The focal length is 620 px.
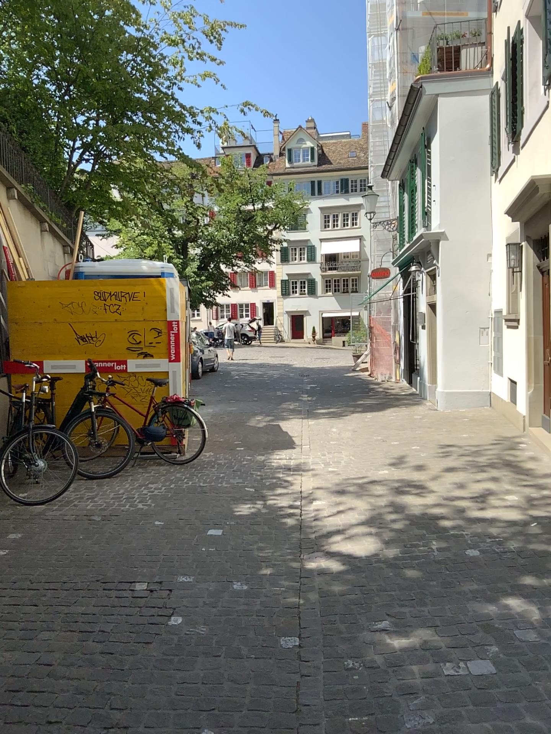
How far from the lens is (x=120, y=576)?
380 cm

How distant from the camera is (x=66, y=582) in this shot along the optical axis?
3715 mm

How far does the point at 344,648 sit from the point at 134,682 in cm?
97

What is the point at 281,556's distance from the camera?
412cm

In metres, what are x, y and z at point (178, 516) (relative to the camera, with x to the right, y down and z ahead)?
(-0.79, 1.21, 4.92)

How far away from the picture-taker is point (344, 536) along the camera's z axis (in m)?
4.41

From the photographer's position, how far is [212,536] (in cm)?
449

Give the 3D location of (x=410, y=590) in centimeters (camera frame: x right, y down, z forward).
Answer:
(76, 128, 347)

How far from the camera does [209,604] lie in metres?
3.42

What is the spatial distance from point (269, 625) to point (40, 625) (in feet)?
3.90

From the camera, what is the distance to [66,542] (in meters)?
4.36

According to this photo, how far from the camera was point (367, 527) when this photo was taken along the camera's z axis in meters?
4.55

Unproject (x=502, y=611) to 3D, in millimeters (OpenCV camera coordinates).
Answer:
(1159, 1265, 3162)

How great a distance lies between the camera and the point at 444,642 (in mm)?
2896
